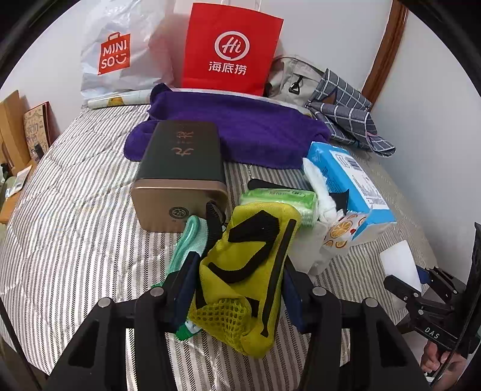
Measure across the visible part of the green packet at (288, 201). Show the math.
Real span ≈ 6.8 cm
Edge pixels: (252, 190), (318, 211)
Span in pixels = √((318 - 252)² + (211 - 190)²) = 69 px
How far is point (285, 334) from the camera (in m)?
0.139
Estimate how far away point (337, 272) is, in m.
0.190
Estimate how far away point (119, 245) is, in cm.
15.5
